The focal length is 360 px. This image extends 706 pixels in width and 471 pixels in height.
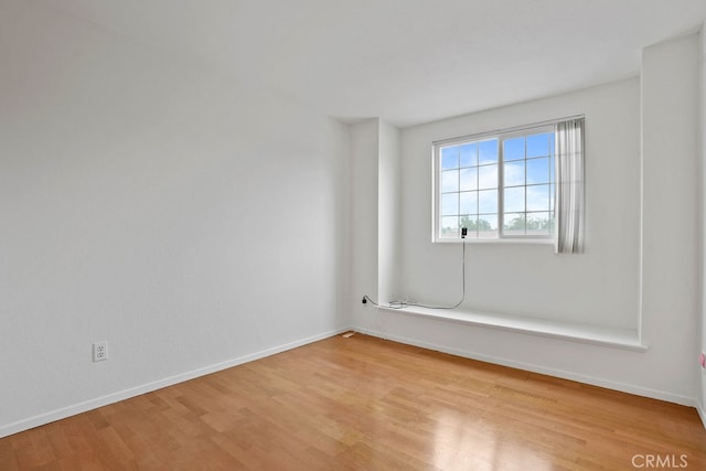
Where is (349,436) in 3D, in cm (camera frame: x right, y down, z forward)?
(-2, 114, 204)

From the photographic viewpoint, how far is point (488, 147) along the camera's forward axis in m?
3.98

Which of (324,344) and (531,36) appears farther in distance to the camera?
(324,344)

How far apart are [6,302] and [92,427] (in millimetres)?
879

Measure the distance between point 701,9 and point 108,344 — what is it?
4330 mm

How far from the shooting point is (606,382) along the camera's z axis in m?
2.71

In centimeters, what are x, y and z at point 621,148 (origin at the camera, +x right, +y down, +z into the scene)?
(234, -76, 313)

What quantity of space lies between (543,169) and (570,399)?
84.4 inches

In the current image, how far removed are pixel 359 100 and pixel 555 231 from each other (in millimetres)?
2292

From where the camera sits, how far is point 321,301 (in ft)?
13.2

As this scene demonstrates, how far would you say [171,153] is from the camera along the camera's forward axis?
278 centimetres

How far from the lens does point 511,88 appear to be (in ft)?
10.8

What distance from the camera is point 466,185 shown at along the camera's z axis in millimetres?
4148

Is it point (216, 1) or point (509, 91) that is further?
point (509, 91)

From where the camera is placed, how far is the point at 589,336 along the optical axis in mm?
2822

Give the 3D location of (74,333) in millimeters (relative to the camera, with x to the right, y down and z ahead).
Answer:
(-1783, 629, 2297)

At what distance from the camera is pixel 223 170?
3117 millimetres

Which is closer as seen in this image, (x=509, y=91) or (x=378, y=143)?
(x=509, y=91)

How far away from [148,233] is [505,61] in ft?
9.86

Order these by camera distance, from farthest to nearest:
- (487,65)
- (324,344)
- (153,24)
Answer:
(324,344) → (487,65) → (153,24)

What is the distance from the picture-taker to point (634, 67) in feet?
9.43

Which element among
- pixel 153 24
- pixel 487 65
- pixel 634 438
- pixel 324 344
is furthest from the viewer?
pixel 324 344

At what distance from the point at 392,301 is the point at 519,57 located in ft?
9.18
